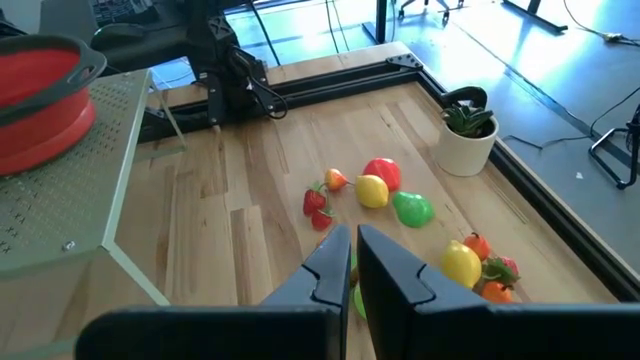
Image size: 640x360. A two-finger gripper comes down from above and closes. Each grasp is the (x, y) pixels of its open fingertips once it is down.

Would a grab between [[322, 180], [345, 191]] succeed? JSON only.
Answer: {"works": true}

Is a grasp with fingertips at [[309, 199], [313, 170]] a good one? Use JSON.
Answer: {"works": false, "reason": "misses"}

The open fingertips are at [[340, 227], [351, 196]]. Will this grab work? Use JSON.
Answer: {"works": false, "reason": "finger_hits_object"}

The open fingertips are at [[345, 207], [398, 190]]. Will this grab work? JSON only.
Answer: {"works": true}

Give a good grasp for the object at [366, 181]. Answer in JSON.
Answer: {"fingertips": [[348, 192], [394, 200]]}

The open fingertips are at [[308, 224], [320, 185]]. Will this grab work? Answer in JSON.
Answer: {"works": false, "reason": "blocked"}

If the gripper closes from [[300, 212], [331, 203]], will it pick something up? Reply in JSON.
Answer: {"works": true}

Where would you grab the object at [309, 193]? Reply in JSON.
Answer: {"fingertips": [[293, 213], [339, 204]]}

